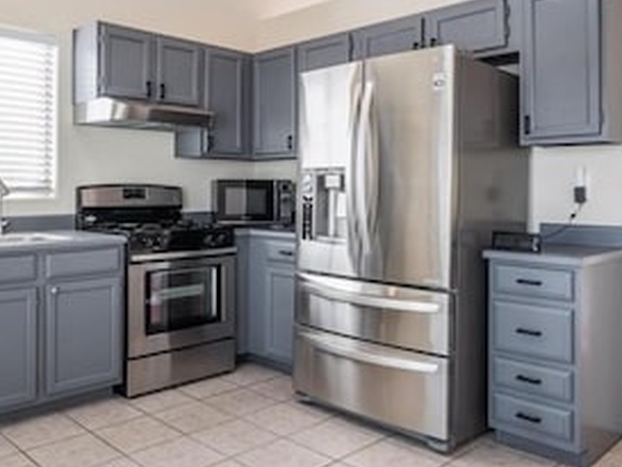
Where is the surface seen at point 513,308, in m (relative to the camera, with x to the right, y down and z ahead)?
(0.92, 0.33, 3.04)

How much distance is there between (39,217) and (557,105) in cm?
295

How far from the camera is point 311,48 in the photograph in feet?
13.8

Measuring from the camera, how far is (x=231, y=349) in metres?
4.12

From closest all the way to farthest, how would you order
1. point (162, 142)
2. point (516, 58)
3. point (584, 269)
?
point (584, 269) < point (516, 58) < point (162, 142)

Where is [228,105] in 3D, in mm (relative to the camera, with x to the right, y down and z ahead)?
(-598, -921, 4418)

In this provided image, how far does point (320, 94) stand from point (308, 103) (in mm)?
95

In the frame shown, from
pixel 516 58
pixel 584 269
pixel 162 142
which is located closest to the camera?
pixel 584 269

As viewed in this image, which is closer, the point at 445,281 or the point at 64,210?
the point at 445,281

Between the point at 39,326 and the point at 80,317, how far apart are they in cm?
23

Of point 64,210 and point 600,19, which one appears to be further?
point 64,210

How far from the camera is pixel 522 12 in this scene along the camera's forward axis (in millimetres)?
3168

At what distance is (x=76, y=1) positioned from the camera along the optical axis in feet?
12.6

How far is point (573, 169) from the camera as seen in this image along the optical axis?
3.37 m

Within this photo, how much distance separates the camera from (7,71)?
3614 millimetres

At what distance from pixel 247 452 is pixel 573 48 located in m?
2.41

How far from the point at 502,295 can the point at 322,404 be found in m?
1.14

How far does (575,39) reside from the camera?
302cm

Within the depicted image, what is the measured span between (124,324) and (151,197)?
1.04 meters

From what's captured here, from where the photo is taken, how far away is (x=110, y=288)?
11.3ft

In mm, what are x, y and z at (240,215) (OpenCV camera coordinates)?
(-539, -149, 4652)

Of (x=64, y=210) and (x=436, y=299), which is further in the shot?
(x=64, y=210)

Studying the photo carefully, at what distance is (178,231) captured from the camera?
12.4ft
